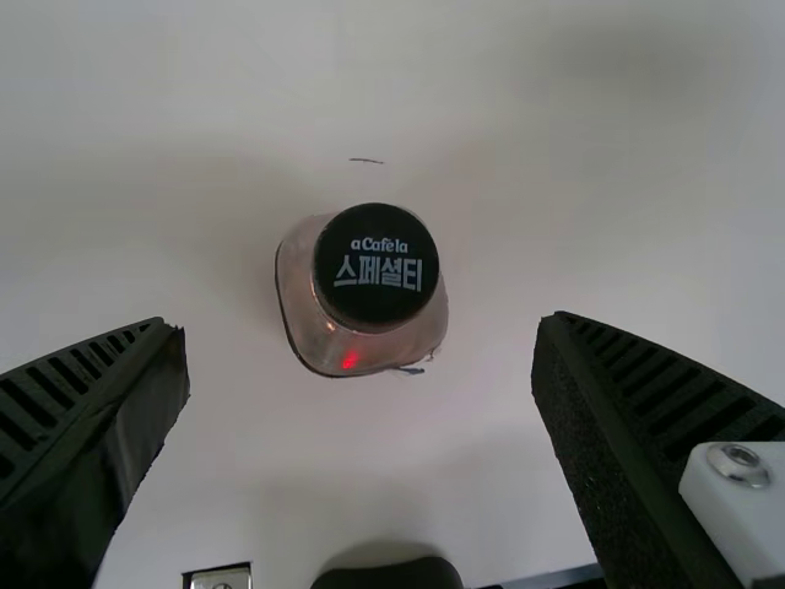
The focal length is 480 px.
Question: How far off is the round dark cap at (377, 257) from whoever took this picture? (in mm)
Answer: The depth is 145 mm.

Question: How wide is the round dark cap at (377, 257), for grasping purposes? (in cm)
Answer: About 3.8 cm.

